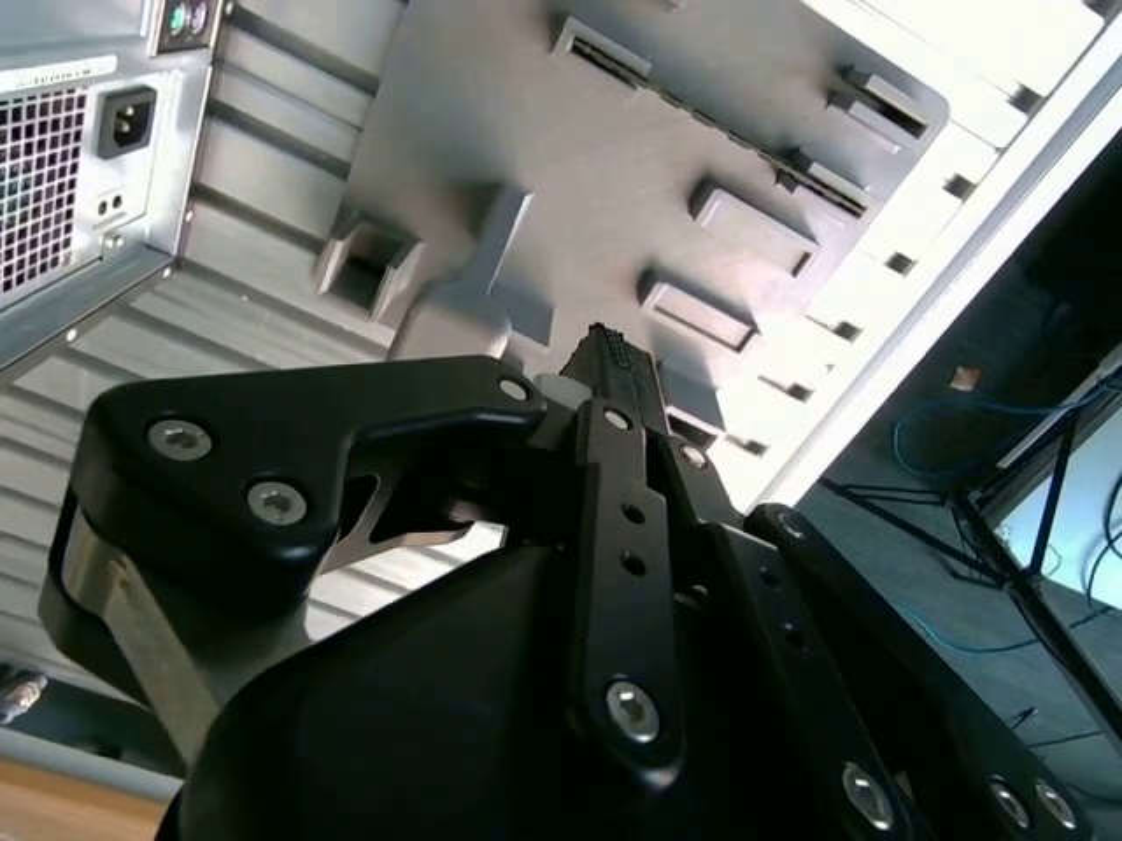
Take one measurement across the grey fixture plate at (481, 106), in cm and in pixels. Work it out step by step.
Real size ≈ 24.1 cm
Edges: (346, 191), (893, 191)
Size in pixels = 893 − 346 = 547 px
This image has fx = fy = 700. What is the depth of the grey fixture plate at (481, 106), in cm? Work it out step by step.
Distance = focal length × real size ÷ size in pixels = 700 × 24.1 ÷ 547 = 30.8 cm
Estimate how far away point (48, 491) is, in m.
0.418
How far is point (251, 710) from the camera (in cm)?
5.8
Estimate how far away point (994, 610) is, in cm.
157.1
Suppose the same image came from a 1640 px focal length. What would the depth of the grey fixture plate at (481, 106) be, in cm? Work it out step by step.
Distance = focal length × real size ÷ size in pixels = 1640 × 24.1 ÷ 547 = 72.3 cm
